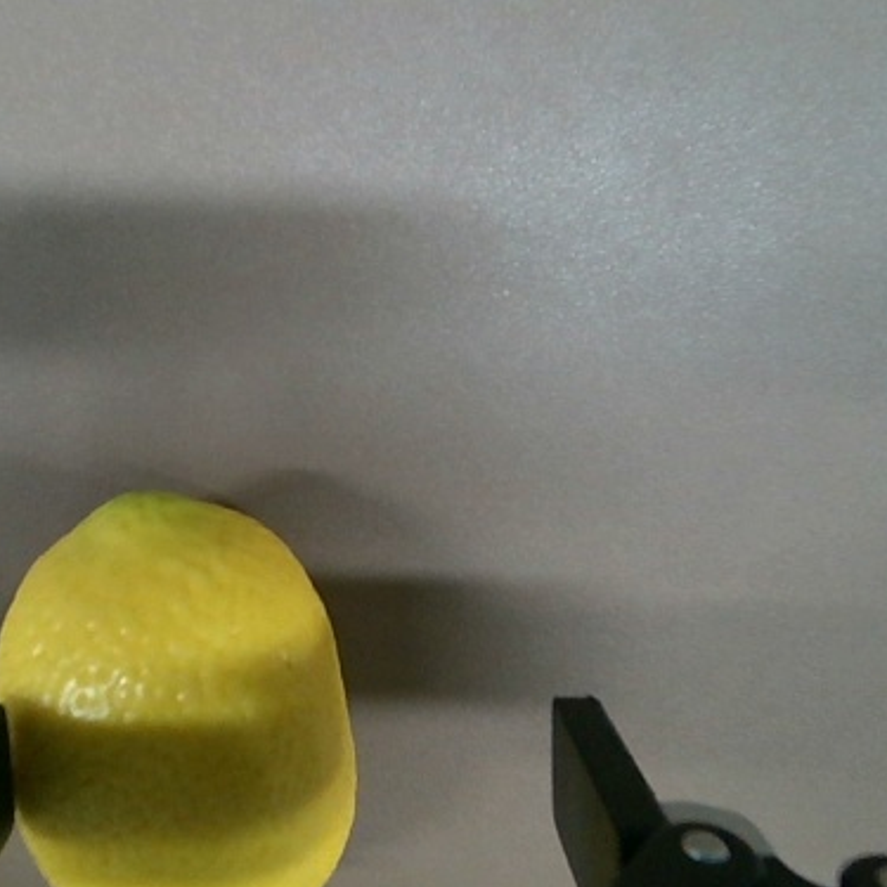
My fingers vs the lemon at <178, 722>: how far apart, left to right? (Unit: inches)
left by 0.6 in
